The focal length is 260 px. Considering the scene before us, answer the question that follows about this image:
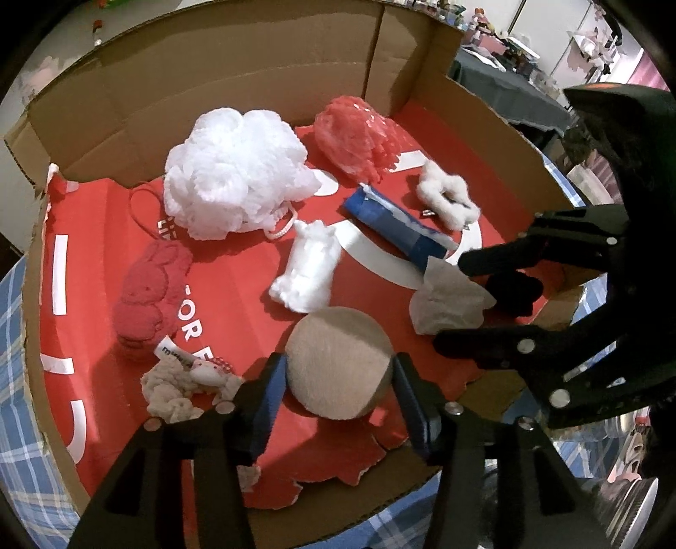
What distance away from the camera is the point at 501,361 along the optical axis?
0.092 metres

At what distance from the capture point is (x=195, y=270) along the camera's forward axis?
5.67 inches

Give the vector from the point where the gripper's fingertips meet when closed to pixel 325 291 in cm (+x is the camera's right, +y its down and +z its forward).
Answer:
(-0.7, -3.6, 0.4)

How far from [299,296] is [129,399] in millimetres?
113

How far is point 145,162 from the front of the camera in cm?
14.7

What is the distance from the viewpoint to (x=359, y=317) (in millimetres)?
124

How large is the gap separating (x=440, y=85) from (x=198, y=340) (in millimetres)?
301

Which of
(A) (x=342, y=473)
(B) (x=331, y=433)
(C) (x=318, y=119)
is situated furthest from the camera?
(C) (x=318, y=119)

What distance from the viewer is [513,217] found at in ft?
0.617

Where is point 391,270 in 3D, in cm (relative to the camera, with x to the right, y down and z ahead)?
(3.3, -1.4, 16.3)

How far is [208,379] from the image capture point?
109 millimetres

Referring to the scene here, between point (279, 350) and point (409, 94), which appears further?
point (409, 94)

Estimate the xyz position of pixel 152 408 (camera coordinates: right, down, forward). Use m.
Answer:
(-0.073, 0.045, 0.075)

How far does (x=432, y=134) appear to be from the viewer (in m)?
0.220

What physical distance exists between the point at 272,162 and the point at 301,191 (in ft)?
0.101

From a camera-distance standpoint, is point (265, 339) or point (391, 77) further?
point (391, 77)

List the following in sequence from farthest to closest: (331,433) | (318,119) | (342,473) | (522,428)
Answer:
(318,119)
(331,433)
(342,473)
(522,428)

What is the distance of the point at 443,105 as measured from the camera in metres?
0.195

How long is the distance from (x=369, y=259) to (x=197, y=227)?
0.341 ft

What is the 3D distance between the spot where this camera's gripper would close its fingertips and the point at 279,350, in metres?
0.032

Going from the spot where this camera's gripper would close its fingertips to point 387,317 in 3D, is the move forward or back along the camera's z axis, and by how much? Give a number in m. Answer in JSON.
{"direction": "forward", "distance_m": 0.020}

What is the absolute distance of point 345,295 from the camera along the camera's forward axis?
15.2 centimetres

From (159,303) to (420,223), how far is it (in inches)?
6.39

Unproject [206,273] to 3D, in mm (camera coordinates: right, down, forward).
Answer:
(-81, -12, 144)

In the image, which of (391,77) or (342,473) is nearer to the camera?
(342,473)

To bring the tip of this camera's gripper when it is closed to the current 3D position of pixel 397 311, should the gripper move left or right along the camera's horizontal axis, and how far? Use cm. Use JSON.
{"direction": "right", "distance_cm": 3.6}

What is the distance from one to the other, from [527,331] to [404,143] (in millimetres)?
218
